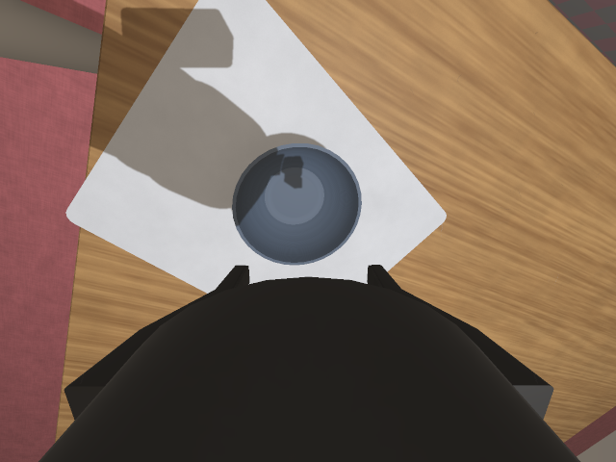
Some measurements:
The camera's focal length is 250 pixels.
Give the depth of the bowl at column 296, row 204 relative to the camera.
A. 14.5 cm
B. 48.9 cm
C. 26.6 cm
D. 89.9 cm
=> C
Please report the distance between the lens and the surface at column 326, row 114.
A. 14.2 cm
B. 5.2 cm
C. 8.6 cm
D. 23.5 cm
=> D
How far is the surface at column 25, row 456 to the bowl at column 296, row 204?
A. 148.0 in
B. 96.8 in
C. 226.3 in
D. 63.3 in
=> B
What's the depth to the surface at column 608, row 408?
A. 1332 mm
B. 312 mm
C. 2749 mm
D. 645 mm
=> D
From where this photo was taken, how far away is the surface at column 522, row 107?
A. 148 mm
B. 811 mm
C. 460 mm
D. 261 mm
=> D
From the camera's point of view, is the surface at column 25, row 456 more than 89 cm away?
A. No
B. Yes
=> B
